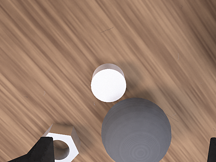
[request] Estimate how far from the lens the ball at pixel 136,131 is.
[reply] The depth of the ball at pixel 136,131 is 19.1 cm.
[request] Estimate how far from the lens the cylinder at pixel 108,83 is.
[reply] The depth of the cylinder at pixel 108,83 is 22.0 cm.
[request] Estimate how far from the lens the nut at pixel 68,137 is.
[reply] The depth of the nut at pixel 68,137 is 24.0 cm.
[request] Estimate how far from the lens the spot at pixel 49,7 is.
[reply] The depth of the spot at pixel 49,7 is 22.0 cm.
[request] Estimate how far from the lens the spot at pixel 82,20 is.
[reply] The depth of the spot at pixel 82,20 is 22.3 cm.
[request] Estimate how far from the lens the spot at pixel 77,44 is.
[reply] The depth of the spot at pixel 77,44 is 23.1 cm.
[request] The spot at pixel 184,137 is how far from the camera?
[reply] From where the picture was taken, the spot at pixel 184,137 is about 26.4 cm away.
[request] What's the depth to the spot at pixel 22,43?
[reply] The spot at pixel 22,43 appears at a camera distance of 23.0 cm.
